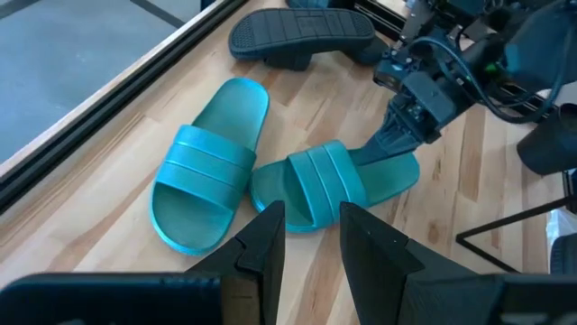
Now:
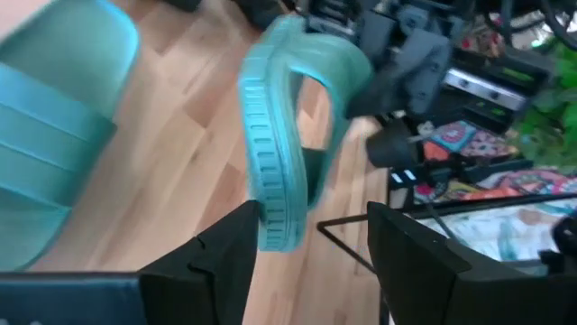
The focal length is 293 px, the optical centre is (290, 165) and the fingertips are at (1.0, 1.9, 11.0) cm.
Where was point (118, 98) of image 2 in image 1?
[258, 138]
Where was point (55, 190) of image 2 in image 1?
[224, 199]
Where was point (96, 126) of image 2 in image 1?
[244, 156]
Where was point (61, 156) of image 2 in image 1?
[226, 176]
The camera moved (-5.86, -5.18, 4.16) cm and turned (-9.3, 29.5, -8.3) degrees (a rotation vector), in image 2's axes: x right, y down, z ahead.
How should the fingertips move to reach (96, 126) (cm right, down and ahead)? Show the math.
In image 1: (244, 156)
Lens distortion: small
With the camera's turn undone = (244, 156) rotated by (9.3, -29.5, 8.3) degrees = (61, 76)
Disparity in y = 76 - 126 = -50 px
Pixels from centre = 76 - 165 = -89 px
Depth = (focal length * move down - pixels from centre * move ahead) / disparity = (293 * (-5.18) - (-89) * 4.16) / (-50) = (-1517.74 - (-370.24)) / (-50) = -1147.5 / (-50) = 22.9 cm
Right of the camera: about -15.3 cm
Down from the camera: about -3.0 cm
From the fingertips = (right, down, depth) - fingertips = (-15.3, -3.0, 22.9) - (1.0, 1.9, 11.0) = (-16.3, -4.9, 11.9) cm
Would closing now pinch that exact spot? no
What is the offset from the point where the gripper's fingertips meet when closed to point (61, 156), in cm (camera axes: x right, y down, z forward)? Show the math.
In image 1: (226, 176)
Lens distortion: small
With the camera's turn undone = (226, 176) rotated by (9.3, -29.5, 8.3) degrees = (29, 97)
Disparity in y = 97 - 156 = -59 px
Pixels from centre = 97 - 165 = -68 px
Depth = (focal length * move down - pixels from centre * move ahead) / disparity = (293 * (-5.18) - (-68) * 4.16) / (-59) = (-1517.74 - (-282.88)) / (-59) = -1234.86 / (-59) = 20.9 cm
Right of the camera: about -16.5 cm
Down from the camera: about -0.6 cm
From the fingertips = (right, down, depth) - fingertips = (-16.5, -0.6, 20.9) - (1.0, 1.9, 11.0) = (-17.5, -2.5, 9.9) cm
Would closing now pinch that exact spot? no
